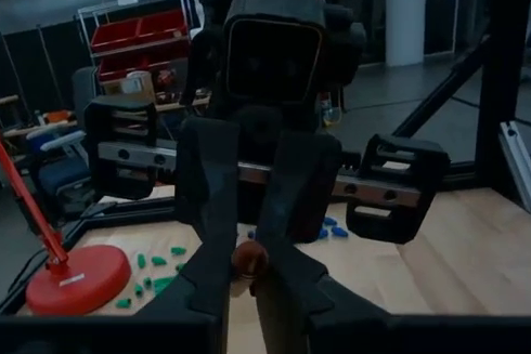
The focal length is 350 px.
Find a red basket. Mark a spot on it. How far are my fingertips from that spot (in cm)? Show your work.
Where the fingertips would meet: pixel (248, 247), depth ≈ 11.0 cm
Red basket: pixel (116, 35), depth ≈ 367.8 cm
Forward = object depth - fingertip depth = 367.8 - 11.0 = 356.8 cm
Right of the fingertips ≈ -105.6 cm
Down from the fingertips ≈ -161.0 cm
Distance = √(forward² + right² + down²) = √(356.8² + (-105.6)² + (-161.0)²) = 405.4 cm
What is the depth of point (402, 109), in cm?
377.7
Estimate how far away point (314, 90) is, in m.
0.185
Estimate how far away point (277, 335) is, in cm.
7.9
